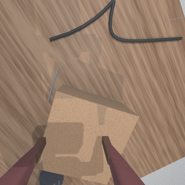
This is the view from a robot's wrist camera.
Operator: Of the two, the spot at pixel (154, 141) and the box @ (84, 134), which one is farther back?
Robot: the spot at pixel (154, 141)
Operator: So how far away from us is the spot at pixel (178, 68) in this picture?
Robot: 0.214 m
Operator: How far is the spot at pixel (89, 77) from me, looking through this camera?
Robot: 0.195 m
Operator: Compare the spot at pixel (123, 153) with the spot at pixel (173, 181): which one is closer to the camera?
Robot: the spot at pixel (123, 153)
Operator: Is the spot at pixel (4, 86) more than 0.4 m from where the picture was taken? (Y/N)
Robot: N
